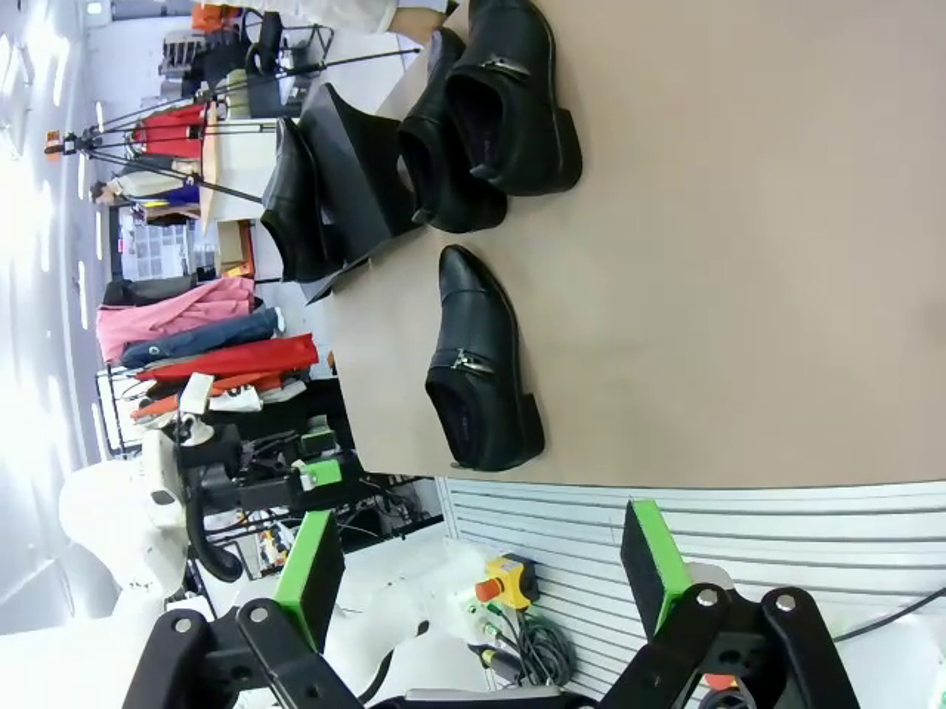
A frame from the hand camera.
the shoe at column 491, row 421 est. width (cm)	10
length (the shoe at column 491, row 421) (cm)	27
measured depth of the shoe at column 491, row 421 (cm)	56
